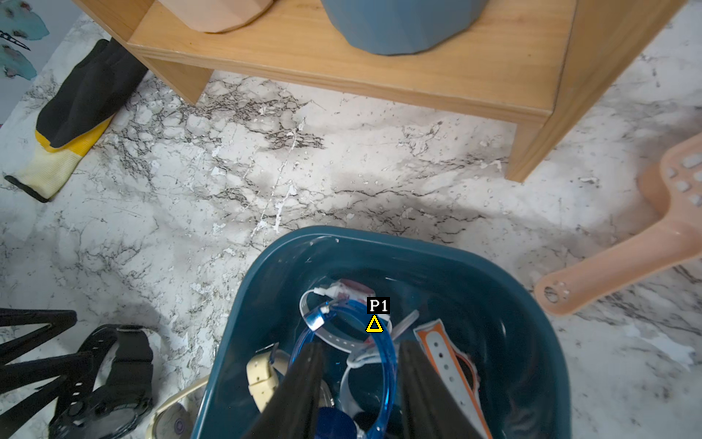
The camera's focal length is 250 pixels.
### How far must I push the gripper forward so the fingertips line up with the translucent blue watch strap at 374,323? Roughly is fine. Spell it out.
Forty-three millimetres.

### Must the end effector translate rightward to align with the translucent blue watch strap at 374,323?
Yes.

